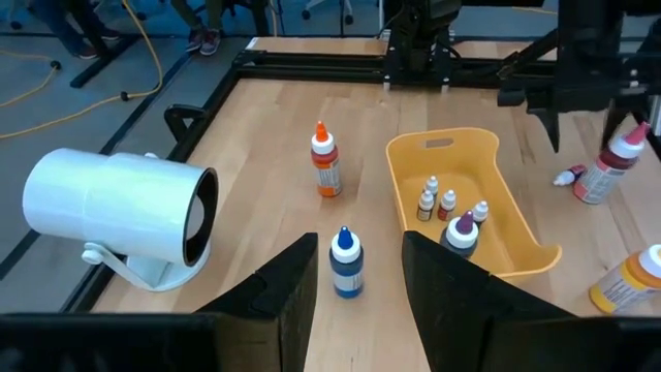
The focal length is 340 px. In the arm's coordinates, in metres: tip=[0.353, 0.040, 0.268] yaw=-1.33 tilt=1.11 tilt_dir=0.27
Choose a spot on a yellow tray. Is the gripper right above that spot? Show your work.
Yellow tray: pixel (450, 154)
Going straight down, the gripper lands: below the picture
Gap right in the picture ≈ 0.135 m
Gap up in the picture ≈ 0.286 m
Picture right, in the arm's axes = (cos(yaw), sin(yaw)) = (cos(-1.33), sin(-1.33)) = (0.238, -0.971)
Picture up, in the arm's axes = (-sin(yaw), cos(yaw)) = (0.971, 0.238)
Move = gap right × picture right + gap up × picture up = 0.135 × (0.238, -0.971) + 0.286 × (0.971, 0.238) = (0.310, -0.063) m
Goal = tip + move = (0.353, 0.040) + (0.310, -0.063) = (0.663, -0.023) m
Length of the move = √(0.310² + (-0.063)²) = 0.316 m
Lined up (within 0.02 m)? 0.316 ≥ 0.02, so no
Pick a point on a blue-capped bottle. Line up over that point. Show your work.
Blue-capped bottle: pixel (345, 252)
Going straight down, the gripper lands: below the picture
Gap right in the picture ≈ -0.011 m
Gap up in the picture ≈ 0.111 m
Picture right, in the arm's axes = (cos(yaw), sin(yaw)) = (cos(-1.33), sin(-1.33)) = (0.238, -0.971)
Picture up, in the arm's axes = (-sin(yaw), cos(yaw)) = (0.971, 0.238)
Move = gap right × picture right + gap up × picture up = -0.011 × (0.238, -0.971) + 0.111 × (0.971, 0.238) = (0.105, 0.037) m
Goal = tip + move = (0.353, 0.040) + (0.105, 0.037) = (0.458, 0.077) m
Length of the move = √(0.105² + 0.037²) = 0.111 m
Lined up to begin with (within 0.02 m)? 0.111 ≥ 0.02, so no
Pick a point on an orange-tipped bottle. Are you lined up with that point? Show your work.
Orange-tipped bottle: pixel (324, 153)
Going straight down, the gripper lands: below the picture
Gap right in the picture ≈ -0.033 m
Gap up in the picture ≈ 0.258 m
Picture right, in the arm's axes = (cos(yaw), sin(yaw)) = (cos(-1.33), sin(-1.33)) = (0.238, -0.971)
Picture up, in the arm's axes = (-sin(yaw), cos(yaw)) = (0.971, 0.238)
Move = gap right × picture right + gap up × picture up = -0.033 × (0.238, -0.971) + 0.258 × (0.971, 0.238) = (0.243, 0.093) m
Goal = tip + move = (0.353, 0.040) + (0.243, 0.093) = (0.596, 0.133) m
Length of the move = √(0.243² + 0.093²) = 0.260 m
Lined up (within 0.02 m)? 0.260 ≥ 0.02, so no
